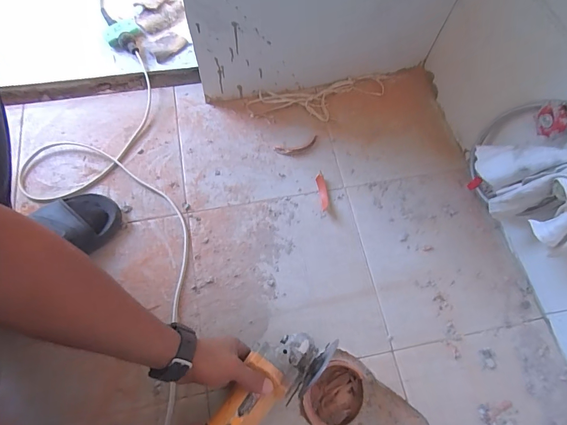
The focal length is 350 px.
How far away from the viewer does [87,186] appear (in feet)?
2.20

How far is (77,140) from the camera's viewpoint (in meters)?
0.72

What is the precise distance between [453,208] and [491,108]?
222 mm

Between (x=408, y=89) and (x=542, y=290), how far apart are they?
48.8cm

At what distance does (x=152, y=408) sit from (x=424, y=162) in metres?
0.67

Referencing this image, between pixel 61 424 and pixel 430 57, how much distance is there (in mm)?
962

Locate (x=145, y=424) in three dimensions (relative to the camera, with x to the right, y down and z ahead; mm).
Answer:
(-204, 314, 522)

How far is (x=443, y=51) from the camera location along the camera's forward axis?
2.490ft

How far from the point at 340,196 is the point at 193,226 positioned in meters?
0.28

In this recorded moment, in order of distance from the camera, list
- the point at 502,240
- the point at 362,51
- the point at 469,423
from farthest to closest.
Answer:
the point at 362,51
the point at 502,240
the point at 469,423

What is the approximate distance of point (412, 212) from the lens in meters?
0.68

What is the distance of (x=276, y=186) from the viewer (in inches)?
27.14

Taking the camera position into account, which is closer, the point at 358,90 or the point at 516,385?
the point at 516,385

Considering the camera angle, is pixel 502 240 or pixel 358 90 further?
pixel 358 90

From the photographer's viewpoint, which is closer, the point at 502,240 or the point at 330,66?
the point at 502,240

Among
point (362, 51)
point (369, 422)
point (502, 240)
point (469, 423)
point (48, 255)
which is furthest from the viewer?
point (362, 51)

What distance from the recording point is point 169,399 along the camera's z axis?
538 mm

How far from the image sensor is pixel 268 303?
597 millimetres

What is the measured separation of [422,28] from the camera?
2.362 feet

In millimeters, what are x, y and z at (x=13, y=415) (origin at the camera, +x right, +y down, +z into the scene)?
(-400, 301, 522)

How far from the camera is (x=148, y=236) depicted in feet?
2.10

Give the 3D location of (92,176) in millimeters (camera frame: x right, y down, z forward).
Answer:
(-371, -70, 685)

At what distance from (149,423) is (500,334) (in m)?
0.58
